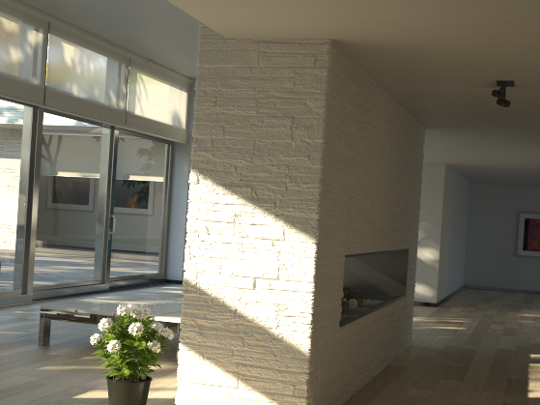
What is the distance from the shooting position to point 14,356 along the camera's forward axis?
5.90 metres

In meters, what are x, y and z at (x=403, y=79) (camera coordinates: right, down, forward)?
(0.81, -0.74, 5.22)

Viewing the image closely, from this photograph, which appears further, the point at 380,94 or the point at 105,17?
the point at 105,17

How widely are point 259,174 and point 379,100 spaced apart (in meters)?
1.54

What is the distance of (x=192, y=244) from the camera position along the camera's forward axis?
438 cm

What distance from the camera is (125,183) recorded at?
11.5 m

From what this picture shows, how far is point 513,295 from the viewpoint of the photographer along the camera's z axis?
14770mm

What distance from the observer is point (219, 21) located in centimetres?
399

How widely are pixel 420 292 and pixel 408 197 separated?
492cm

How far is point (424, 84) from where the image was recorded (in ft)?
17.5

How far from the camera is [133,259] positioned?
38.8 ft

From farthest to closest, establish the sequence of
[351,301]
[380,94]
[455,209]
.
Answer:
[455,209] → [351,301] → [380,94]

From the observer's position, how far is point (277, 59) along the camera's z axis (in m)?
4.27

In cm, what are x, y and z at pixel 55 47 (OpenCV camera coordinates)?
(-229, -165, 923)

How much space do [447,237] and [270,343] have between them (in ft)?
28.6

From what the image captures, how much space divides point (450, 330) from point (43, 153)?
189 inches

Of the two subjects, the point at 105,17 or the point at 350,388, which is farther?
the point at 105,17

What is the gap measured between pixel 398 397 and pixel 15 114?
5.25 metres

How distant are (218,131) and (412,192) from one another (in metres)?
3.23

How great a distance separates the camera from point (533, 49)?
414 cm

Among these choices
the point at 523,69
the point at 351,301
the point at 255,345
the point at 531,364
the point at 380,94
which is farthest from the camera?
the point at 531,364

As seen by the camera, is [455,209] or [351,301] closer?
[351,301]

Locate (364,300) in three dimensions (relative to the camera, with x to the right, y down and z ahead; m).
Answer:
(0.80, 0.82, 7.20)
